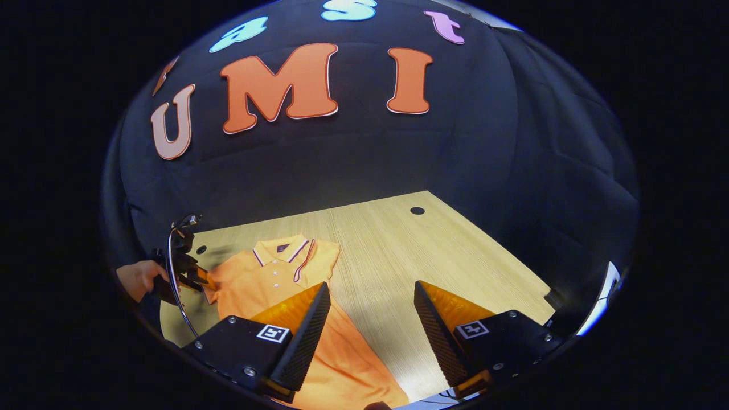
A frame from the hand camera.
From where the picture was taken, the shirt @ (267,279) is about fourteen inches away.
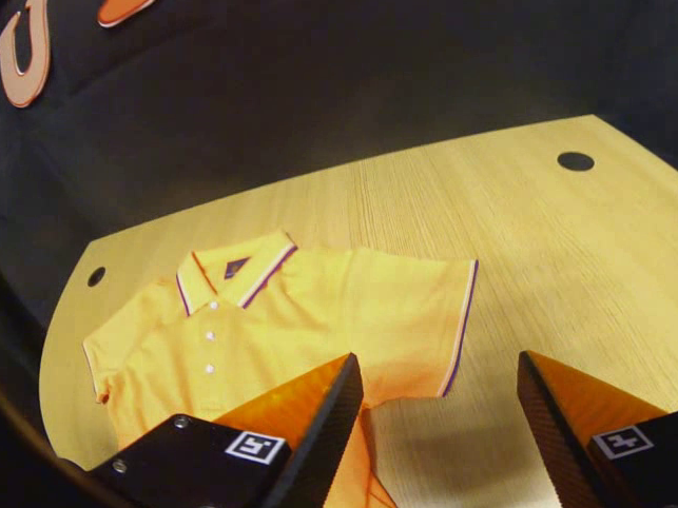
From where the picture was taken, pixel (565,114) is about sixteen inches away.
